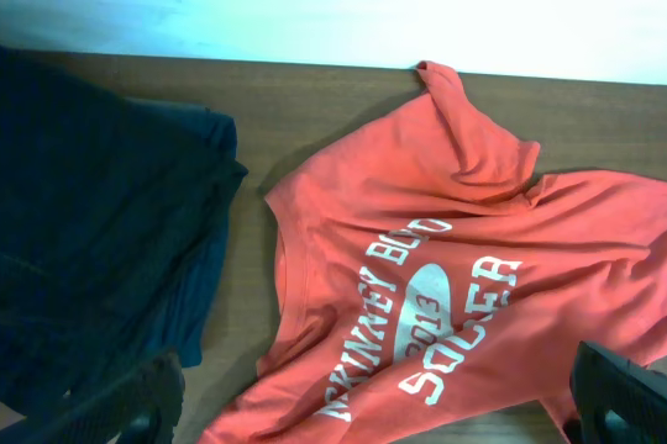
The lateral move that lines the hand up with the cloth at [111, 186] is 23 cm left.
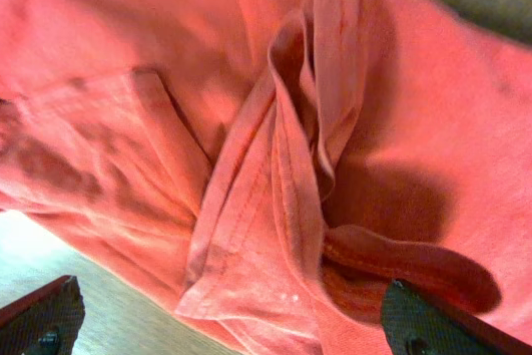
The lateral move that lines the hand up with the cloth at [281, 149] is 2 cm right.
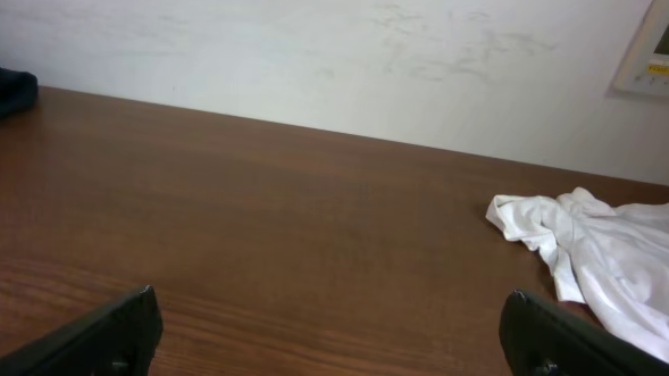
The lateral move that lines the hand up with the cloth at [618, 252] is 31 cm right.
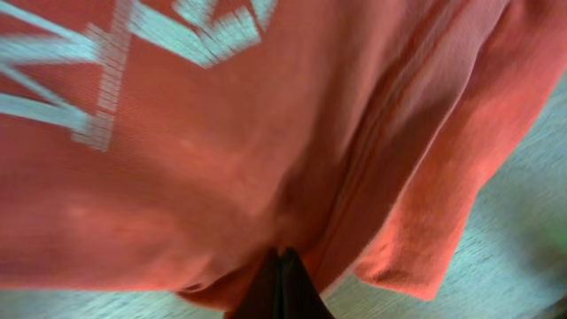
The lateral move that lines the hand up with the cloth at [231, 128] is 2 cm left.
